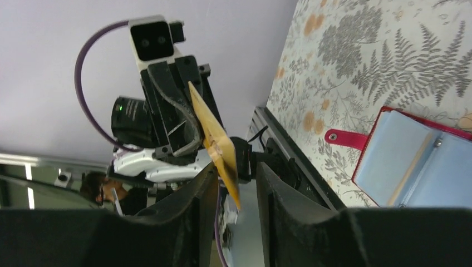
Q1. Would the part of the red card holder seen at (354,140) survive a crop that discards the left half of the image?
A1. Yes

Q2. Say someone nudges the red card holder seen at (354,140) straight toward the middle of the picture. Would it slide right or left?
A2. Left

